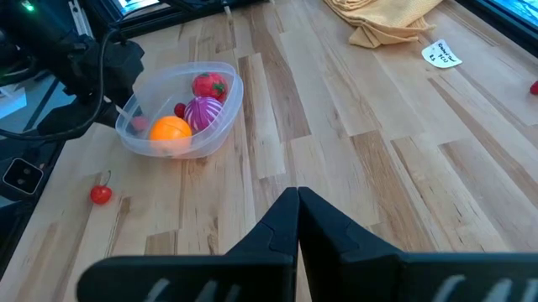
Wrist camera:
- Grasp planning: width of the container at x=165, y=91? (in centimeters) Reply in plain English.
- It's about 15.0cm across.
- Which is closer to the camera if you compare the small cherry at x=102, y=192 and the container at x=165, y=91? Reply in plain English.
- Going with the small cherry.
